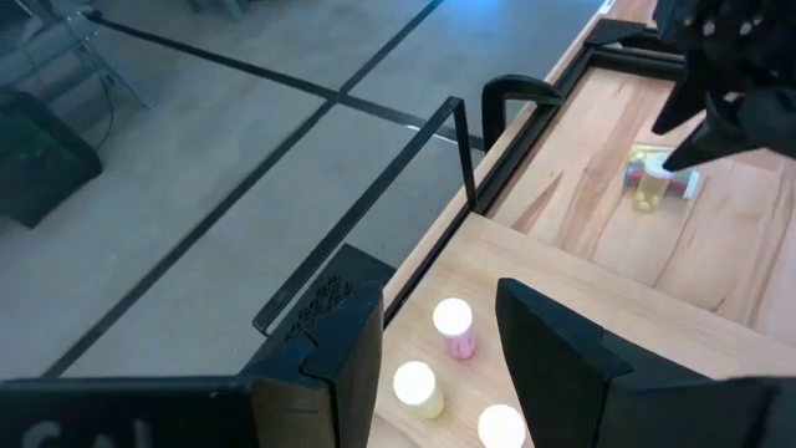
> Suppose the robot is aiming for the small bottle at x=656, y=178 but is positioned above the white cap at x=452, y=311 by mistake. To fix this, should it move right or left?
right
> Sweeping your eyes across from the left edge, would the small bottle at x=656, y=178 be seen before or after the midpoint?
after
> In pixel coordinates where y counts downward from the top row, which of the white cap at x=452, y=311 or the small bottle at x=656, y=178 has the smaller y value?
the small bottle
